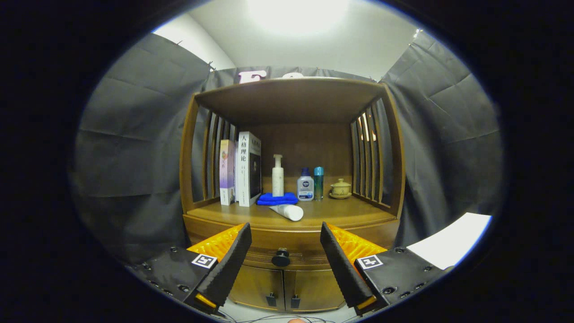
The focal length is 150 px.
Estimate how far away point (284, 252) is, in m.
0.259
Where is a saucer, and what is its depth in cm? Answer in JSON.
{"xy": [335, 196], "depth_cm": 54.2}
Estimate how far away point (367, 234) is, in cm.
26.3
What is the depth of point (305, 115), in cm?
56.0
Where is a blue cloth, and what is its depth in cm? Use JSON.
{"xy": [266, 200], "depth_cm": 47.3}
